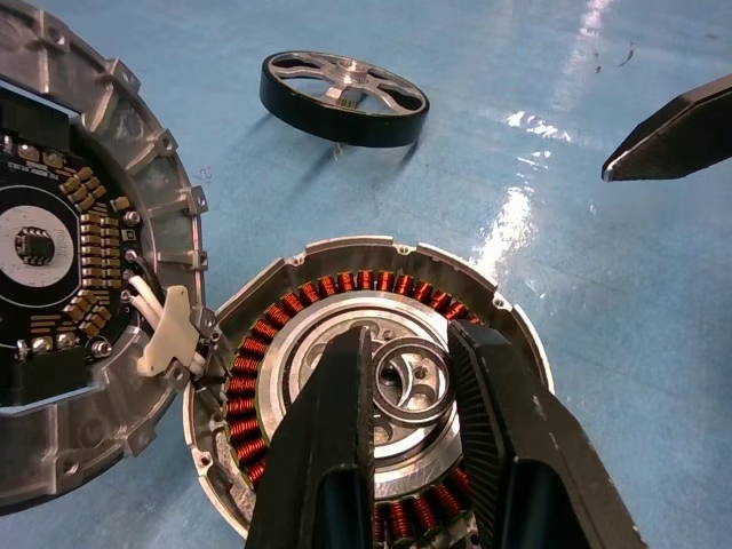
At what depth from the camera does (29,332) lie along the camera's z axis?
85 millimetres

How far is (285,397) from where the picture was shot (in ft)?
0.392

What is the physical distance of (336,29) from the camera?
296mm

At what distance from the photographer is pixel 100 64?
97 mm

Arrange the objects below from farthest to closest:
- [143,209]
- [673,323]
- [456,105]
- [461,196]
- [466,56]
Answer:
[466,56]
[456,105]
[461,196]
[673,323]
[143,209]

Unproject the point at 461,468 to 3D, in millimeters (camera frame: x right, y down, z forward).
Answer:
(23, 46, 109)

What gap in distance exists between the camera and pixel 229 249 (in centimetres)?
18.5

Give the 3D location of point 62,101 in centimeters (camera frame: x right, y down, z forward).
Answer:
(-6.2, -3.7, 9.0)

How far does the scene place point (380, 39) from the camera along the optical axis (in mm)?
289

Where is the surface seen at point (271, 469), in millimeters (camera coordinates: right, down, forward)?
(-14, 27, 65)

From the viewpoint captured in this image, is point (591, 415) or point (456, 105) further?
point (456, 105)

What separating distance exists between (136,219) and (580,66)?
277mm

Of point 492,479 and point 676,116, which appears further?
point 676,116

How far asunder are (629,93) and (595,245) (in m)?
0.130

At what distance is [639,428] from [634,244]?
0.270 feet

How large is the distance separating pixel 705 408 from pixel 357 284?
12.3 centimetres

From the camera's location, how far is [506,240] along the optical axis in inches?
7.51

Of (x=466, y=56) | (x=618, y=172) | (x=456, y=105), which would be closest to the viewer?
(x=618, y=172)

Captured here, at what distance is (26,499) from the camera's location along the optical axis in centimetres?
7.7

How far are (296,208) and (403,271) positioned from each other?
7.5 cm

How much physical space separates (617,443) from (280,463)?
4.77 inches

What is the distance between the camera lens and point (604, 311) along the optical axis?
0.555ft

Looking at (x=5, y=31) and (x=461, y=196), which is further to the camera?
(x=461, y=196)
